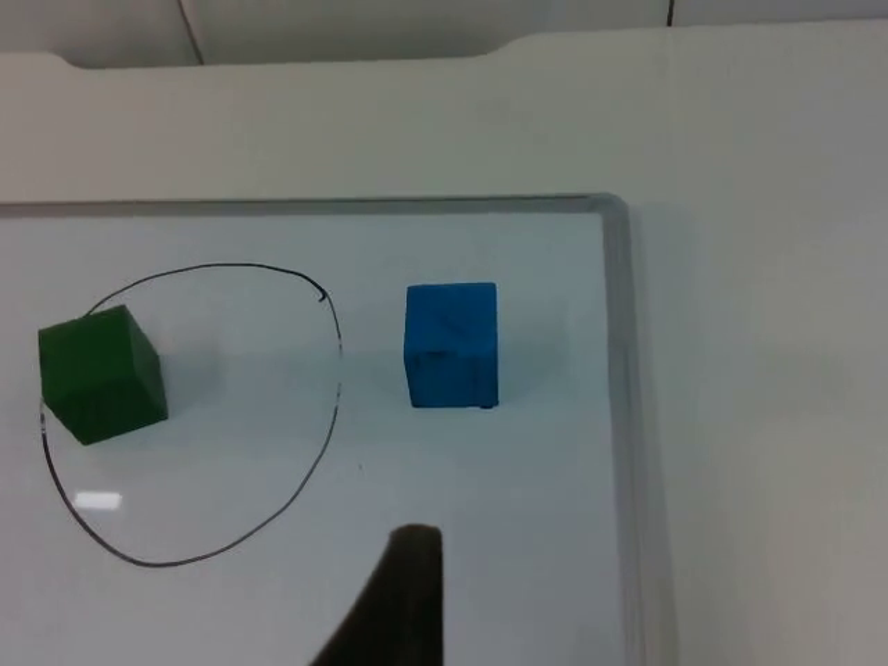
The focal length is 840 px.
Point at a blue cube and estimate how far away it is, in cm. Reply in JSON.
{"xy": [451, 346], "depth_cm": 43.6}
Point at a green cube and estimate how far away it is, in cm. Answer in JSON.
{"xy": [101, 372], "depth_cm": 44.6}
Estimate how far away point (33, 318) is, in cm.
54.2
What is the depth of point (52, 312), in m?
0.543
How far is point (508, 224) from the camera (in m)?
0.558
